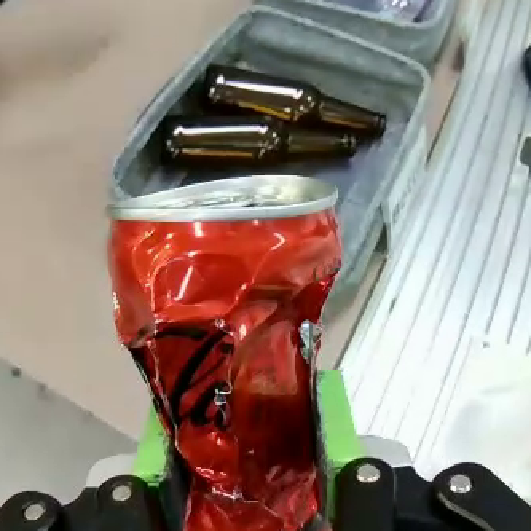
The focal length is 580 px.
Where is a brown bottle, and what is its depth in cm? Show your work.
Location: (235, 88)
Edges: (204, 83), (385, 120)
Span in the image = sqrt((385 - 204)^2 + (120 - 83)^2) = 185 px
Actual span: about 19.4 cm
Depth = focal length * actual span / span in the image = 580 * 19.4 / 185 = 60.8 cm
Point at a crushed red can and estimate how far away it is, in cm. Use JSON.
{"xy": [224, 267], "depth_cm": 11.9}
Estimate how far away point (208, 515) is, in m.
0.14
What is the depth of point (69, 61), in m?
0.66
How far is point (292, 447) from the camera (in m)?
0.14
